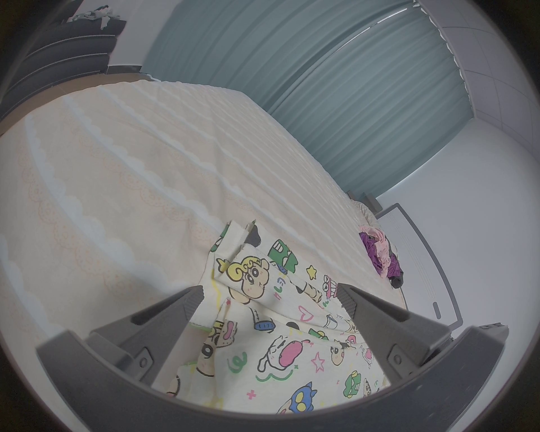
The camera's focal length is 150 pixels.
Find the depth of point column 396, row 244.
122.3 cm.
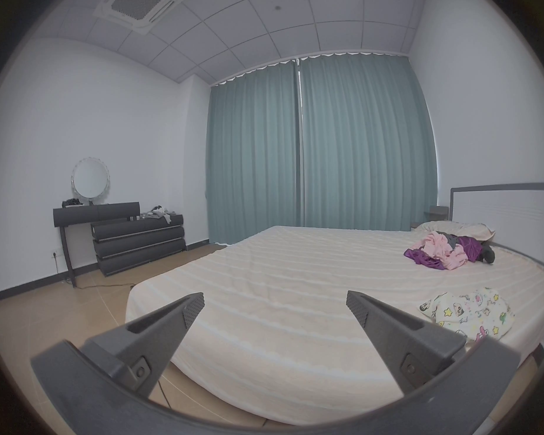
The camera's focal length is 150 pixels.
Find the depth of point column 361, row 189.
161.7 cm.
